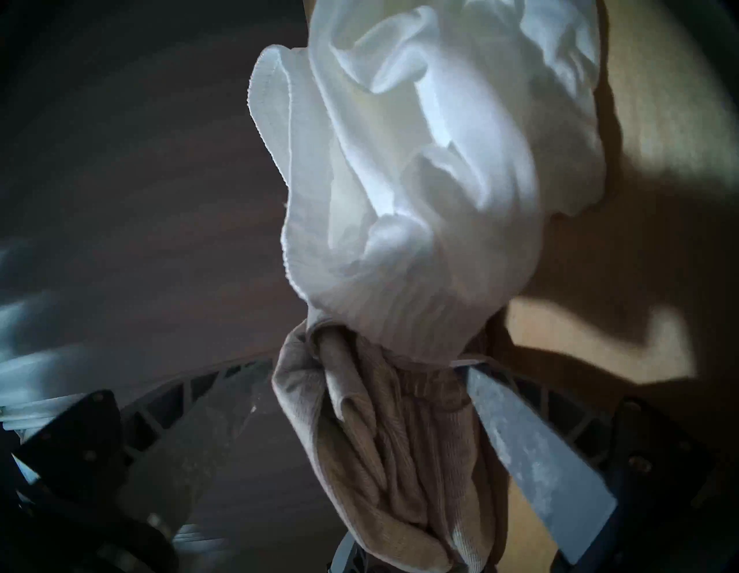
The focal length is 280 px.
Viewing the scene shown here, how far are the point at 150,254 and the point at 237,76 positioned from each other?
587mm

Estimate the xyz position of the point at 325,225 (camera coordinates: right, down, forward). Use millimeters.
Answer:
(-13, -19, 88)

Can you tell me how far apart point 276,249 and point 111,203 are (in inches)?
20.39

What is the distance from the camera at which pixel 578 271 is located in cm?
7.2

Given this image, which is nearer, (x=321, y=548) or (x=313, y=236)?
(x=313, y=236)

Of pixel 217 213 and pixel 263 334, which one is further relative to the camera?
pixel 263 334

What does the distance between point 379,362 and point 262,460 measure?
1.55 meters

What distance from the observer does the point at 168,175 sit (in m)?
0.73

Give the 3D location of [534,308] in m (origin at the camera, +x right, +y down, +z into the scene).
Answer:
(0.058, 0.008, 0.093)

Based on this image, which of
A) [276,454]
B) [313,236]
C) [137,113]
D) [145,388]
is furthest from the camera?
[276,454]

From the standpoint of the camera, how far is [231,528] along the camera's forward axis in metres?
1.55

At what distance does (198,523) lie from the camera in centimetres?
147.1

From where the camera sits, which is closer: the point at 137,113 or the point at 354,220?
the point at 354,220

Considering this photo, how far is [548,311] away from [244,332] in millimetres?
1062

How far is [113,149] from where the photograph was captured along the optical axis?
65.0 centimetres

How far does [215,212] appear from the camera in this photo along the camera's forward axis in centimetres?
81.1

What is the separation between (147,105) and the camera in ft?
2.07

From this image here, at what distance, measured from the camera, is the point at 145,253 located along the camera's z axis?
799 millimetres

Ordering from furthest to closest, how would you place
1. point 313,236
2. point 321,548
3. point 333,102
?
point 321,548 → point 313,236 → point 333,102

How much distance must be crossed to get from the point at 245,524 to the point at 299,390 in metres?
2.23

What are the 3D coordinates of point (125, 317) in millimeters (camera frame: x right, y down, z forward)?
(-826, 109, 862)

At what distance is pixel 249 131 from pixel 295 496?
185.3 cm

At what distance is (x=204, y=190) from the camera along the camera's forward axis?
0.78m
